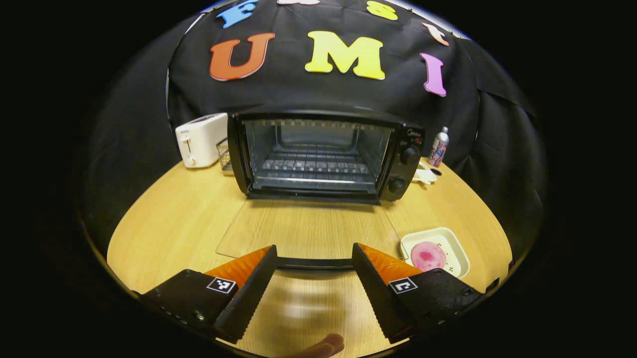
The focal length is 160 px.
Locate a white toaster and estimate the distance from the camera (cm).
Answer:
(201, 139), 33.8 cm

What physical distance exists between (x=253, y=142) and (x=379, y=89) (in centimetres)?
56.6

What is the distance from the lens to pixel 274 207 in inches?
11.31

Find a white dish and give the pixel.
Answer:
(424, 175)

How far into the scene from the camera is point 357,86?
0.51 metres

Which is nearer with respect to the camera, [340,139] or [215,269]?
[215,269]

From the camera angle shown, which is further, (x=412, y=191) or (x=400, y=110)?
(x=400, y=110)

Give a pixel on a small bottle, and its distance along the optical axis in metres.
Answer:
(439, 146), 0.429 metres

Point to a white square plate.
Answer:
[460,248]

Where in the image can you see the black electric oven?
[318,154]

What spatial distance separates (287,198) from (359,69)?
61.2 cm

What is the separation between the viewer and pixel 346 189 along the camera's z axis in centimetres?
28.8

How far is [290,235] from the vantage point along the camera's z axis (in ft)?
0.77

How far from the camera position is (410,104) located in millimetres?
531

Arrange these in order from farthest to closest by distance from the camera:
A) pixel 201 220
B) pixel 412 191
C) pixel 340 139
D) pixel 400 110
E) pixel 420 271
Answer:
pixel 400 110 → pixel 340 139 → pixel 412 191 → pixel 201 220 → pixel 420 271

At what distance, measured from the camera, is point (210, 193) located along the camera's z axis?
30.6 centimetres

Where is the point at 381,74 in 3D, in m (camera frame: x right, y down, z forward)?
(0.270, -0.505, 0.469)

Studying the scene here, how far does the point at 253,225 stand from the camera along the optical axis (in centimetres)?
24.7

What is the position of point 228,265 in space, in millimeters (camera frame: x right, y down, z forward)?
(-67, 71, 91)

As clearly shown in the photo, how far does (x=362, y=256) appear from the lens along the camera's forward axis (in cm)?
11.5

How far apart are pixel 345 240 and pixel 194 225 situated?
0.28 m

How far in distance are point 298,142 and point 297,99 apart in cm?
25.1
